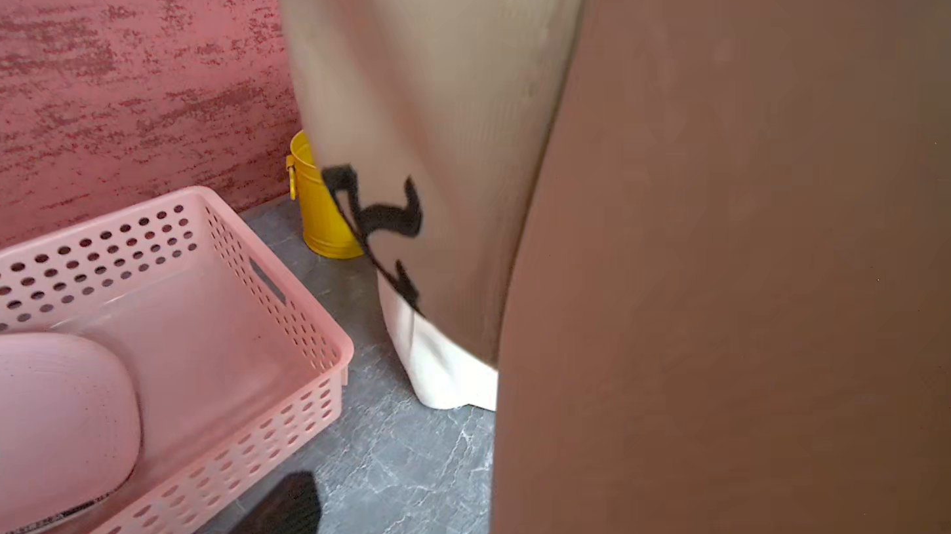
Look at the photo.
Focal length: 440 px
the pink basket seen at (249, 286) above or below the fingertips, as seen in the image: above
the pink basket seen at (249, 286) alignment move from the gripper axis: 0.237 m to the left / 0.145 m down
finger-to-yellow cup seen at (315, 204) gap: 0.428 m
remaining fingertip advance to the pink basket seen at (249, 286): 0.305 m
